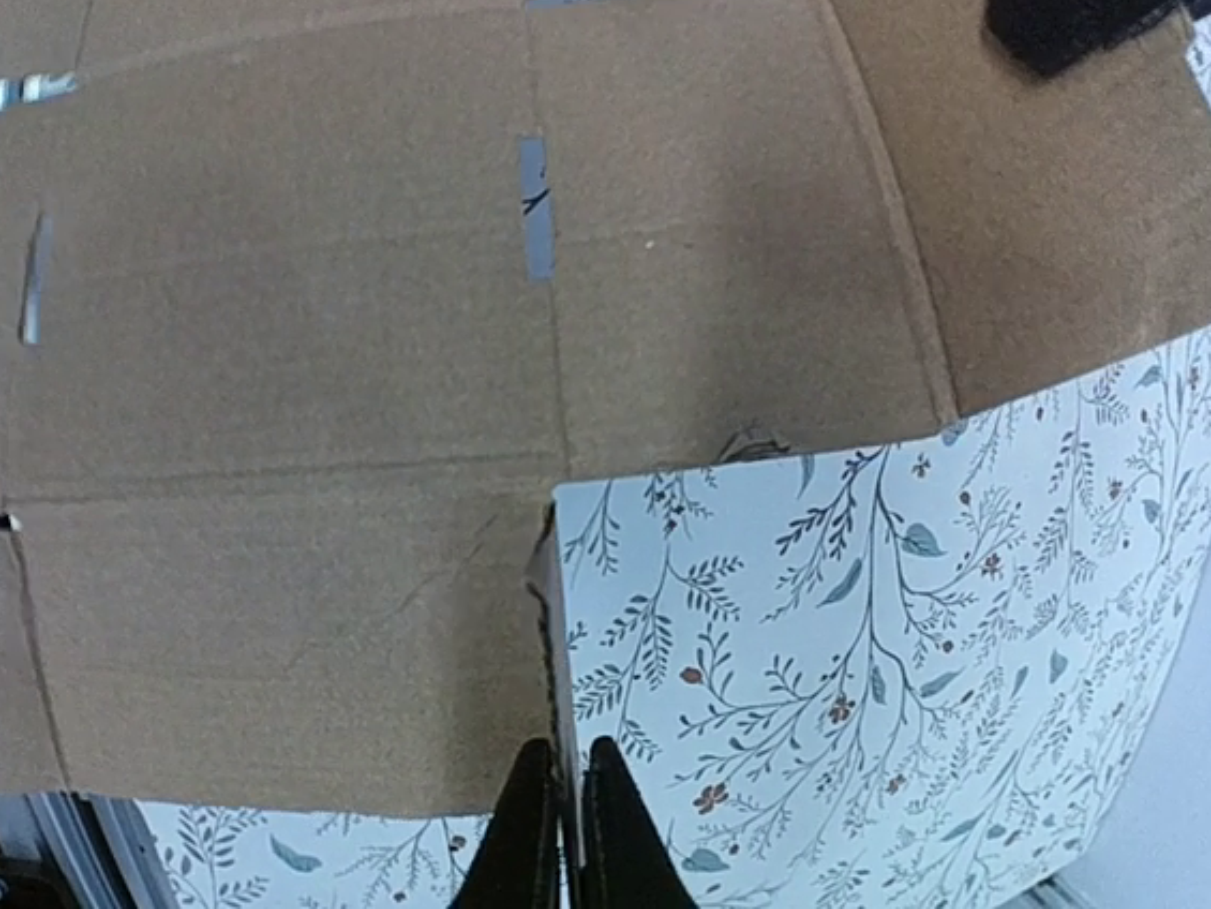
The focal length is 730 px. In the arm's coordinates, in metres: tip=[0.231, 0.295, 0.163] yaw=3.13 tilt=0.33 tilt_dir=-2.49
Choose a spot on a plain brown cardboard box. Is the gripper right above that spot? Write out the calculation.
Plain brown cardboard box: pixel (294, 414)
Where the gripper would land: (522, 662)
Error right in the picture ~ -0.035 m
Error up in the picture ~ 0.040 m
Picture right, in the arm's axes = (cos(yaw), sin(yaw)) = (cos(3.13), sin(3.13)) = (-1.000, 0.012)
Picture up, in the arm's axes = (-sin(yaw), cos(yaw)) = (-0.012, -1.000)
Move = error right * picture right + error up * picture up = -0.035 * (-1.000, 0.012) + 0.040 * (-0.012, -1.000) = (0.035, -0.040) m
New position = tip + move = (0.231, 0.295) + (0.035, -0.040) = (0.266, 0.255) m
Distance to move = sqrt(0.035**2 + (-0.040)**2) = 0.053 m
Lined up (within 0.02 m)? 0.053 >= 0.02, so no
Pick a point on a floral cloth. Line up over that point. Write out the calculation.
Floral cloth: pixel (877, 667)
Where the gripper would land: (522, 662)
Error right in the picture ~ 0.196 m
Error up in the picture ~ -0.134 m
Picture right, in the arm's axes = (cos(yaw), sin(yaw)) = (cos(3.13), sin(3.13)) = (-1.000, 0.012)
Picture up, in the arm's axes = (-sin(yaw), cos(yaw)) = (-0.012, -1.000)
Move = error right * picture right + error up * picture up = 0.196 * (-1.000, 0.012) + (-0.134) * (-0.012, -1.000) = (-0.194, 0.136) m
New position = tip + move = (0.231, 0.295) + (-0.194, 0.136) = (0.037, 0.431) m
Distance to move = sqrt((-0.194)**2 + 0.136**2) = 0.237 m
Lined up already (within 0.02 m)? 0.237 >= 0.02, so no
